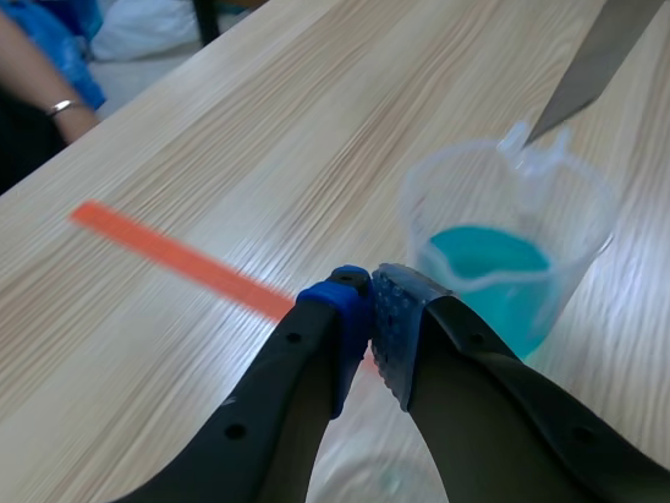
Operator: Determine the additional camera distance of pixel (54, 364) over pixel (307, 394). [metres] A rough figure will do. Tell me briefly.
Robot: Pixel (54, 364) is more remote from the camera than pixel (307, 394) by 0.19 m.
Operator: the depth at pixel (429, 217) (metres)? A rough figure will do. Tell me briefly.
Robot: From where the picture was taken, pixel (429, 217) is about 0.26 m away.
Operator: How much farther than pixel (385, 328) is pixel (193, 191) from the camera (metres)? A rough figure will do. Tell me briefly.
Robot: Depth-wise, pixel (193, 191) exceeds pixel (385, 328) by 0.25 m.
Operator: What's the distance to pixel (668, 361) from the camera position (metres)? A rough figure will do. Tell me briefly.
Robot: The camera is separated from pixel (668, 361) by 0.26 m.
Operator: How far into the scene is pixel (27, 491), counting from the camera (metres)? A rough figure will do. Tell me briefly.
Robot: The distance from the camera to pixel (27, 491) is 0.23 m.
